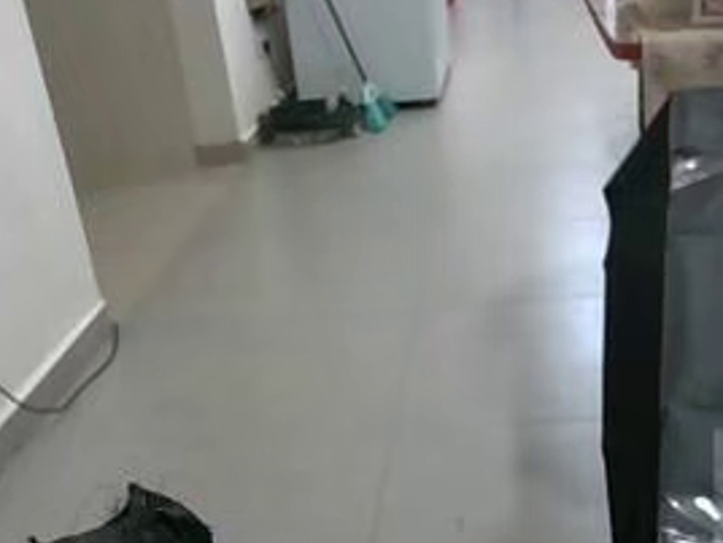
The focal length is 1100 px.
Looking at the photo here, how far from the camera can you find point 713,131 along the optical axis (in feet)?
2.608

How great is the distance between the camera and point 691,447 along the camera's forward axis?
40.4 centimetres

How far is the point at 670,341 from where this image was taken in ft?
1.632

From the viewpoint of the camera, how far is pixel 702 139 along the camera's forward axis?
30.86 inches
